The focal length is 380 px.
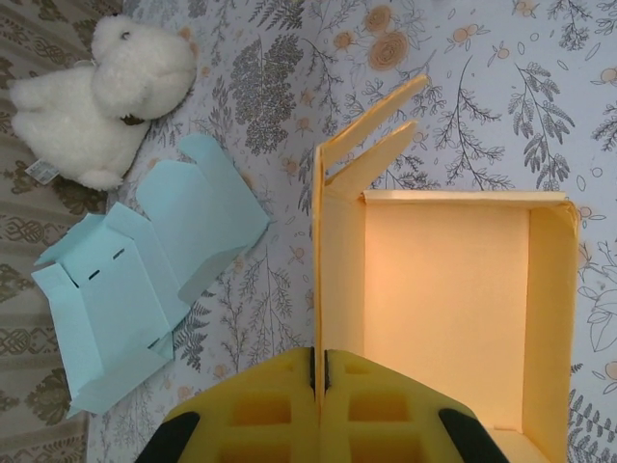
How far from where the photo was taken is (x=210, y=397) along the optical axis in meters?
0.069

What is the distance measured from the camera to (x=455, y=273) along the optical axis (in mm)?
222

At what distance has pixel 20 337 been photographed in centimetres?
46.5

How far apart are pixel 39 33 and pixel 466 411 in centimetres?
73.4

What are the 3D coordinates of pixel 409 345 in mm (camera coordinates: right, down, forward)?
(59, 69, 229)

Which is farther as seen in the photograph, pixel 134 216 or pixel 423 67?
pixel 134 216

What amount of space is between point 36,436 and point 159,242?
0.282m

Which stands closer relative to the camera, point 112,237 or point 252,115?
point 252,115

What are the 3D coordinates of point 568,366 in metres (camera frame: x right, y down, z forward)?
(0.131, 0.068, 0.189)

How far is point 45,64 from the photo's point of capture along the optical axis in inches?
21.84

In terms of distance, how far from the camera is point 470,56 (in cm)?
30.8

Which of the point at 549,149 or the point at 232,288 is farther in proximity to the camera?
the point at 232,288

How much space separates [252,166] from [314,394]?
0.366 metres

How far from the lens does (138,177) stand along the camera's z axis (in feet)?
1.725

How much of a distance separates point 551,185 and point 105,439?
1.786ft

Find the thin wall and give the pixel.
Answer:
[319,289]

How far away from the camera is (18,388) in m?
0.454

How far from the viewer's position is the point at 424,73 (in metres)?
0.327
